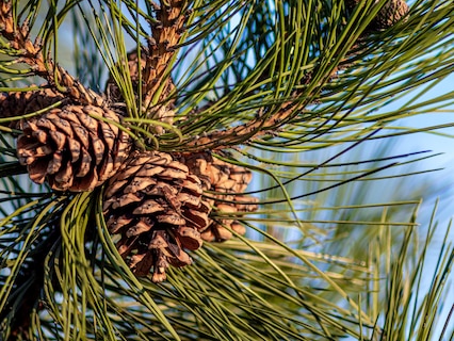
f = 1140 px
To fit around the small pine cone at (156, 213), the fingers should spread 5.0cm.
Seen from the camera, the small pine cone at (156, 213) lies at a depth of 54.3cm.
